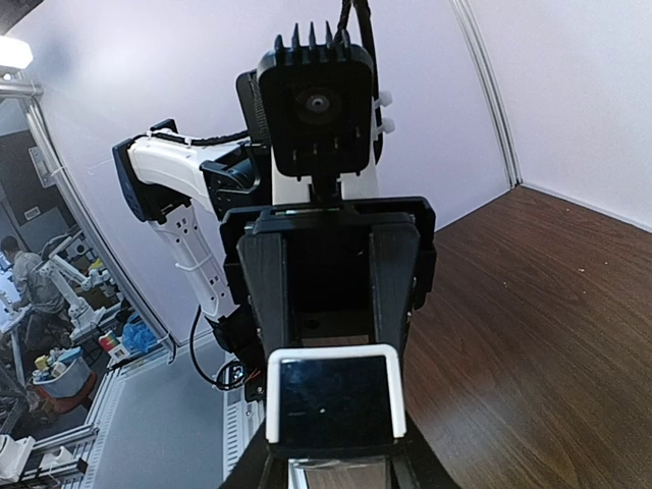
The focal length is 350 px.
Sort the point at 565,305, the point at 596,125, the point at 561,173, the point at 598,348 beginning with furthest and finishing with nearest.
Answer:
the point at 561,173 > the point at 596,125 > the point at 565,305 > the point at 598,348

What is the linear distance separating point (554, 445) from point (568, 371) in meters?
0.106

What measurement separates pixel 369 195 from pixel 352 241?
58 millimetres

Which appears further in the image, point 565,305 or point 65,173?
point 65,173

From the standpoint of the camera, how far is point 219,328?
21.10 inches

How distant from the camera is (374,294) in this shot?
0.398 ft

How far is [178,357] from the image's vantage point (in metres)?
0.767

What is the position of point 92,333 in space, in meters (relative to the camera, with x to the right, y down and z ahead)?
(-0.957, 0.366, 1.125)

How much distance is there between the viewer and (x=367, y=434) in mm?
68

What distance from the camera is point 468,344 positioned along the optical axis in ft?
1.550

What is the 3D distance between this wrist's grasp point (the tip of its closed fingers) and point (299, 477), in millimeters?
391

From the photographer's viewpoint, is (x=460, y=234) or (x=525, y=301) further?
(x=460, y=234)

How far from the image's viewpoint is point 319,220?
0.148 metres

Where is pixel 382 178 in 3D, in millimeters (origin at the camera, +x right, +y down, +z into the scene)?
(121, -149, 797)

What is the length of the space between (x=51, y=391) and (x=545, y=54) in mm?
2382

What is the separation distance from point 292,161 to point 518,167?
3.010 feet

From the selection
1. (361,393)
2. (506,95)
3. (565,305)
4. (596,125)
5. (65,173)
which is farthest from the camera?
(506,95)

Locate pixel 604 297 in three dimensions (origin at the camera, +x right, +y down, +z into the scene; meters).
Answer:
(0.415, 0.084, 0.405)

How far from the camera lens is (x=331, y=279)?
0.160 m

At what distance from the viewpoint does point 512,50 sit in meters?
0.639

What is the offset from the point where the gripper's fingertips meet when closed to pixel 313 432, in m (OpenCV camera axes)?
(-0.006, -0.013, -0.024)

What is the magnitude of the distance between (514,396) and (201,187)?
0.431 m

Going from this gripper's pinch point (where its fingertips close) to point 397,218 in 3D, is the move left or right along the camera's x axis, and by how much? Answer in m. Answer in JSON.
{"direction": "right", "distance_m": 0.028}

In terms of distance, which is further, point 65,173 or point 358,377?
point 65,173

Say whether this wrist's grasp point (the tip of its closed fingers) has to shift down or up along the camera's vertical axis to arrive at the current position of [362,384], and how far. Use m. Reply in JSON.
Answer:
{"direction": "up", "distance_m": 0.022}

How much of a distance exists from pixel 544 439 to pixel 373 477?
20.7cm

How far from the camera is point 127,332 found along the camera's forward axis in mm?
867
